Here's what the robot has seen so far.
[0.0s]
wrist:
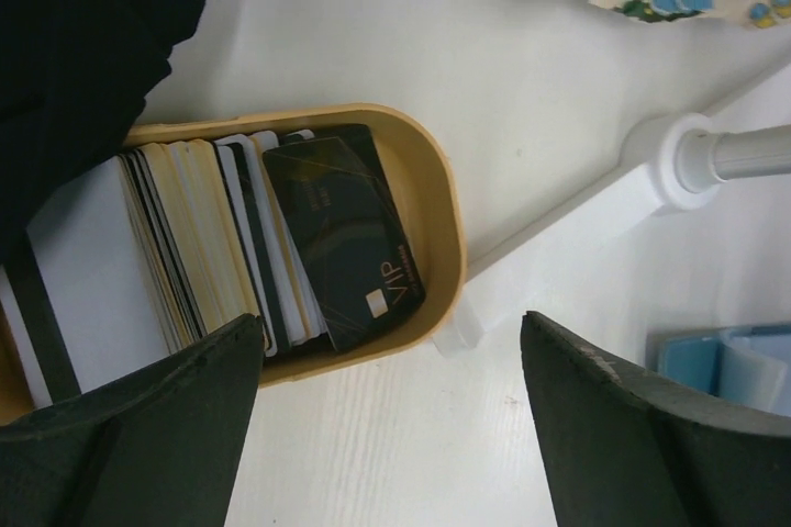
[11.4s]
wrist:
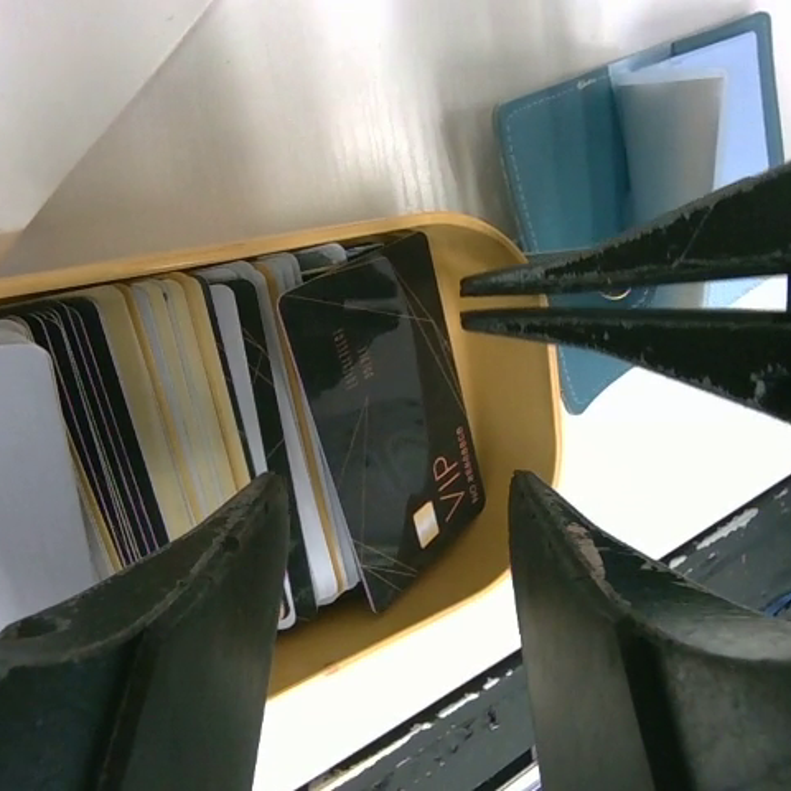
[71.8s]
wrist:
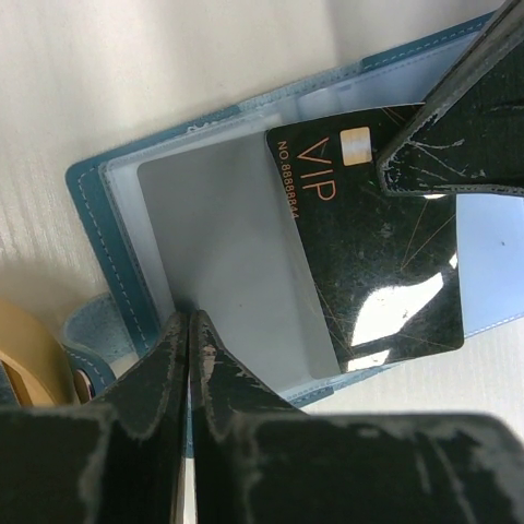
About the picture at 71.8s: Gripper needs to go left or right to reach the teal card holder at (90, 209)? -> From what I can see, left.
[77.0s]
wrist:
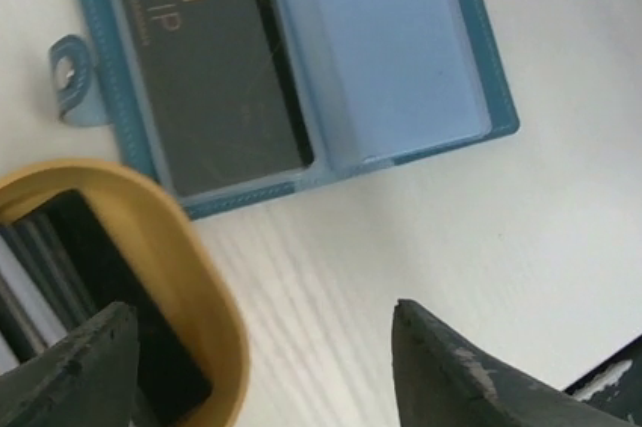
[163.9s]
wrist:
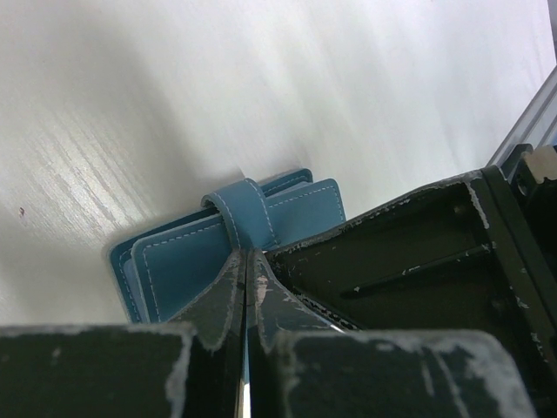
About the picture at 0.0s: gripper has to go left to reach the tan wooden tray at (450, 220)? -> no
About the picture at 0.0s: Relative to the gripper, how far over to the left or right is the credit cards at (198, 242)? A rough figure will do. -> Just about 72 millimetres left.
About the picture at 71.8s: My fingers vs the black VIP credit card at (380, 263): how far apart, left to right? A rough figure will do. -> About 62 millimetres right, I think.
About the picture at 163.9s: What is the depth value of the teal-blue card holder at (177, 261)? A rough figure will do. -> About 135 millimetres.
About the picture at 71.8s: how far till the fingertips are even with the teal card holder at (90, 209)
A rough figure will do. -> The teal card holder at (90, 209) is 22 millimetres ahead.
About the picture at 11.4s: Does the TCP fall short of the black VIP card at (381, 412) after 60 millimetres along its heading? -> no
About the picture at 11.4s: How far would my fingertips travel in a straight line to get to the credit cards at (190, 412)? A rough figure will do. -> About 46 millimetres straight-line.
